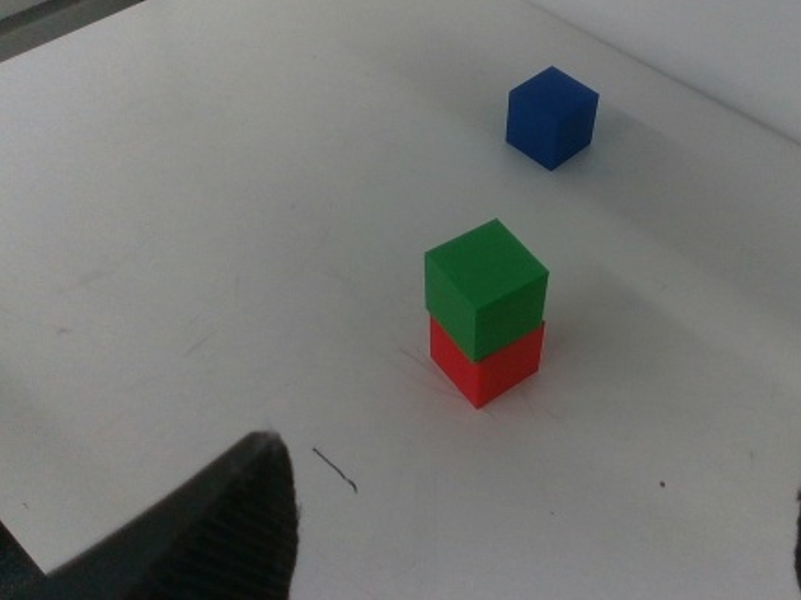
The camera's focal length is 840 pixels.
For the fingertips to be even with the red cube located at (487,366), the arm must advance 33.8 cm.
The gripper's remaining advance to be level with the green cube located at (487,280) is 32.3 cm.
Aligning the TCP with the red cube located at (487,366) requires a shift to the left.
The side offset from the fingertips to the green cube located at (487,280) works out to 1.7 cm left.
